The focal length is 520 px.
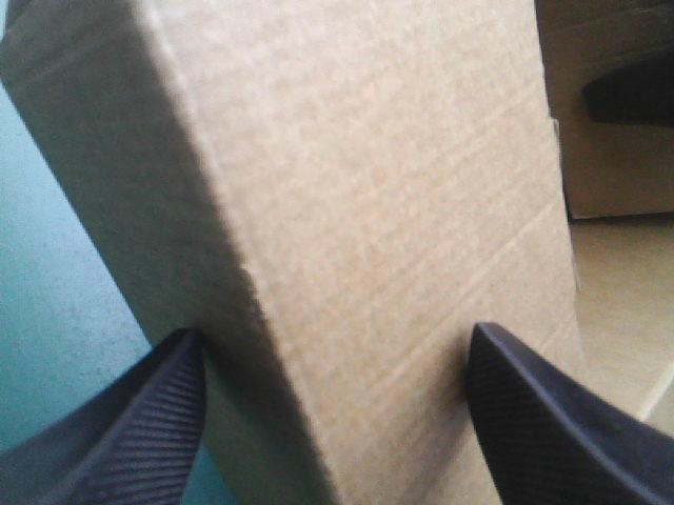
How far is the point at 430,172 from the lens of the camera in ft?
0.380

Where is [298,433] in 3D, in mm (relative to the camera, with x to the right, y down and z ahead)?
(-6, 40, 100)

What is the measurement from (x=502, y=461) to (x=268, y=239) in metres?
0.062

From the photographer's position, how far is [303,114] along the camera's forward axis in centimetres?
9.0

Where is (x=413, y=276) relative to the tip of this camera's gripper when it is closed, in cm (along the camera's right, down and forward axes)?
(1.6, -2.1, -0.8)

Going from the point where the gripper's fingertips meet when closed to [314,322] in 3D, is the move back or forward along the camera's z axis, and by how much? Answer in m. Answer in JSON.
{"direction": "back", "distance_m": 0.027}

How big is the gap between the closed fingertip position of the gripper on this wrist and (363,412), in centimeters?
1.8

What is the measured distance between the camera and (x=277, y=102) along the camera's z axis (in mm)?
87

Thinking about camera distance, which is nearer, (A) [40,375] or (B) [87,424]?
(B) [87,424]

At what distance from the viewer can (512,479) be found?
0.096 metres

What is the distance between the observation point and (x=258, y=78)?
0.084m

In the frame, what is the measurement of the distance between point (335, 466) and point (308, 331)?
0.091ft

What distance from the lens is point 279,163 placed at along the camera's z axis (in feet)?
0.285

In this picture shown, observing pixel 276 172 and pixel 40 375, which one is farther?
pixel 40 375

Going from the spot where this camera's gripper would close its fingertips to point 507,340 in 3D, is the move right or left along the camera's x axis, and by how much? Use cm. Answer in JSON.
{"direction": "right", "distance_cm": 3.3}

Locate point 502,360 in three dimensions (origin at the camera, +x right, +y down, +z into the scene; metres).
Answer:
(0.032, 0.025, 0.098)

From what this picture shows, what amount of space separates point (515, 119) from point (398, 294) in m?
0.065

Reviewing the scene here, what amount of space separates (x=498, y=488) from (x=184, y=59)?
97mm

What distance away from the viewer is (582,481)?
7.0cm

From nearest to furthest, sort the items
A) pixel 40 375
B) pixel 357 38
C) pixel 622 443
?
pixel 622 443 < pixel 357 38 < pixel 40 375

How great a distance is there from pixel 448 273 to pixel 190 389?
0.203 ft

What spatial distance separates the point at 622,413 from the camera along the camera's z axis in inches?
3.14

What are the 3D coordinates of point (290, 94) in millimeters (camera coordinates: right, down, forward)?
(-7, -22, 88)

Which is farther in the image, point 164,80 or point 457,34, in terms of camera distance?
point 457,34

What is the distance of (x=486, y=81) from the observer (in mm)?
131

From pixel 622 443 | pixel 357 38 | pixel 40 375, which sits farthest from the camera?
pixel 40 375

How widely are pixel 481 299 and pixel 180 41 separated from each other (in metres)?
0.094
